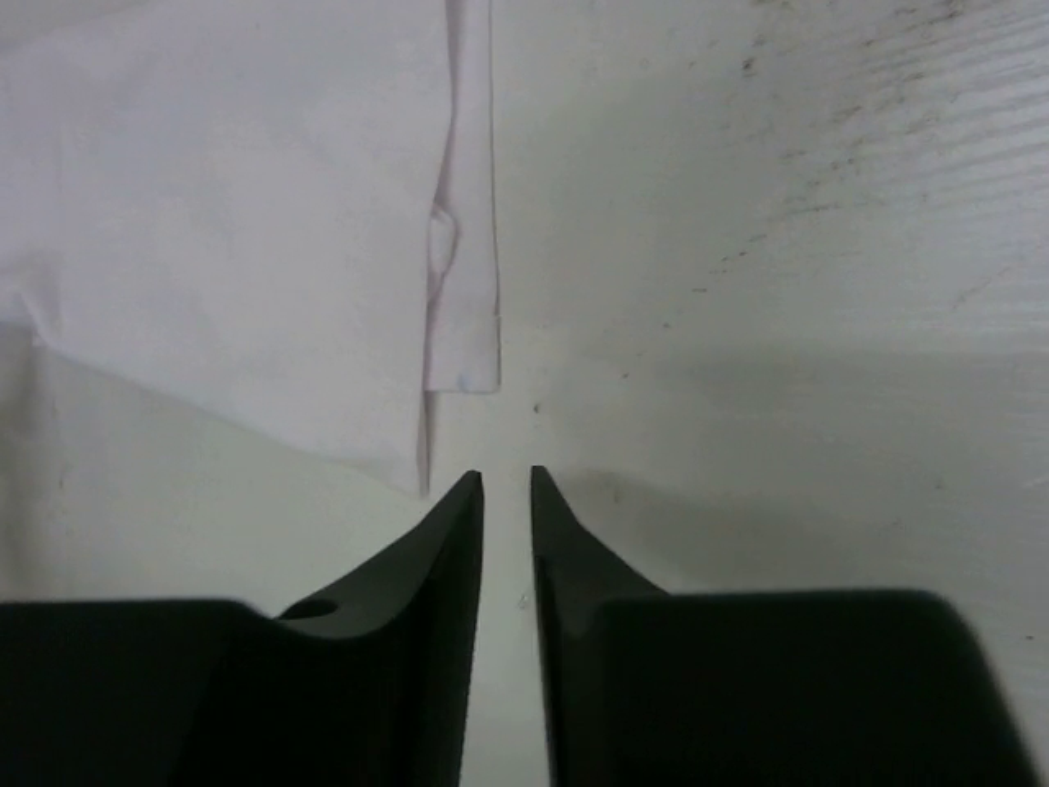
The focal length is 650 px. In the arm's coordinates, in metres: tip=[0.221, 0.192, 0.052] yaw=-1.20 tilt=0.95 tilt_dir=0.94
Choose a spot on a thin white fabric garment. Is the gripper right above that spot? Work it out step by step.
Thin white fabric garment: at (220, 168)
Going straight down, the gripper lands at: (588, 455)
Error right in the image ~ -0.164 m
Error up in the image ~ 0.101 m
Image right, in the arm's axes = (cos(yaw), sin(yaw)) = (cos(-1.20), sin(-1.20)) = (0.362, -0.932)
Image up, in the arm's axes = (-sin(yaw), cos(yaw)) = (0.932, 0.362)
Move = error right * image right + error up * image up = -0.164 * (0.362, -0.932) + 0.101 * (0.932, 0.362) = (0.035, 0.189) m
Target = tip + move = (0.221, 0.192) + (0.035, 0.189) = (0.256, 0.381) m
Length of the move = sqrt(0.035**2 + 0.189**2) = 0.192 m
Lined up (within 0.02 m)? 0.192 >= 0.02, so no
